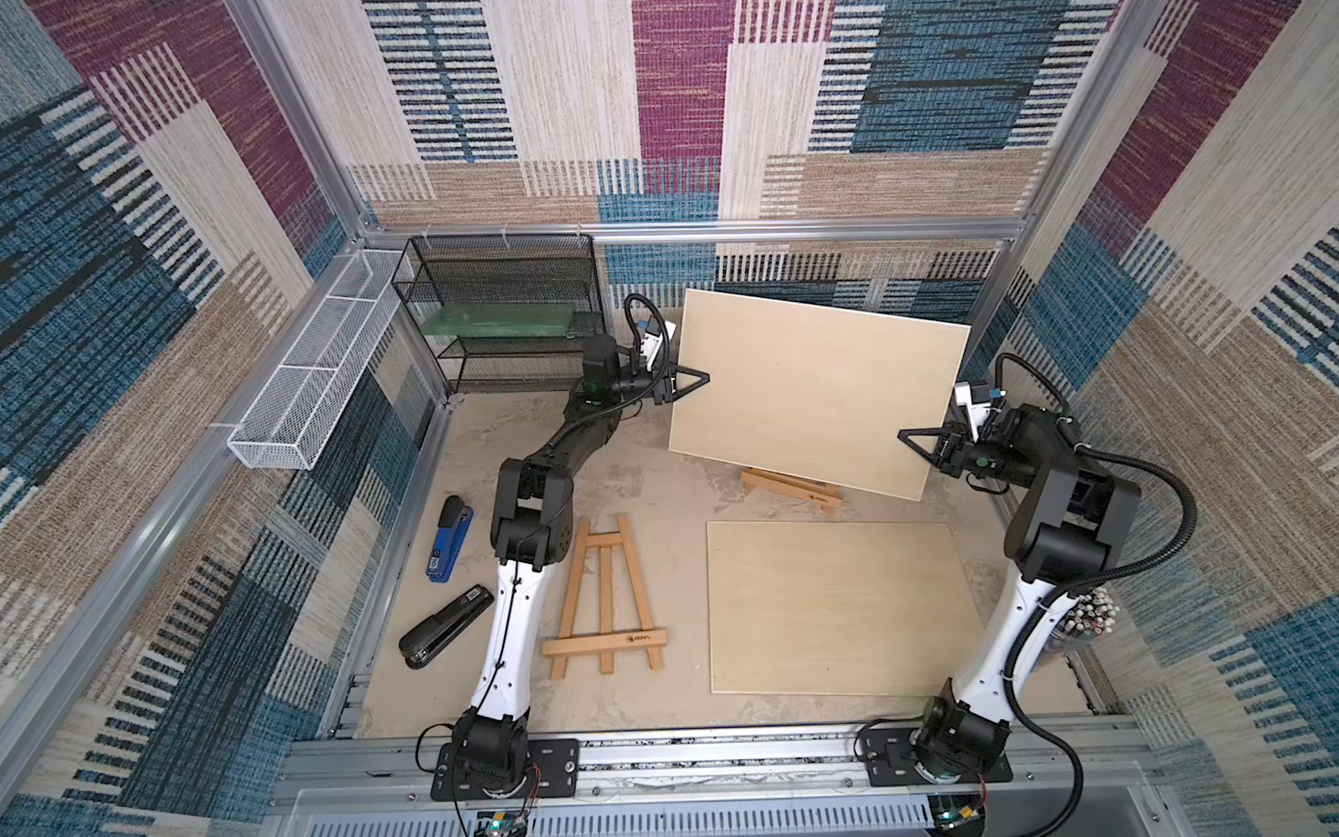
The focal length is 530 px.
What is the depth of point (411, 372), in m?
1.15
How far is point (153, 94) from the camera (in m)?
0.58
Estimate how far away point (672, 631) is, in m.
0.87
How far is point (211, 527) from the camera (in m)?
0.65
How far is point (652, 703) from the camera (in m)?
0.81
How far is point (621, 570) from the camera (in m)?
0.94
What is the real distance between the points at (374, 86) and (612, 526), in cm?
78.6
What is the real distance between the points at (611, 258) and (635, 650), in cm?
71.2
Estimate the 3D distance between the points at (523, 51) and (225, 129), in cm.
39.6
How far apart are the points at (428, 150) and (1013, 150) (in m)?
0.96
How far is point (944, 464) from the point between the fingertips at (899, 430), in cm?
8.8
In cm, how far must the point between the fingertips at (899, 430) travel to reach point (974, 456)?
11.6
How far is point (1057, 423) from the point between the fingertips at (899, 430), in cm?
21.8
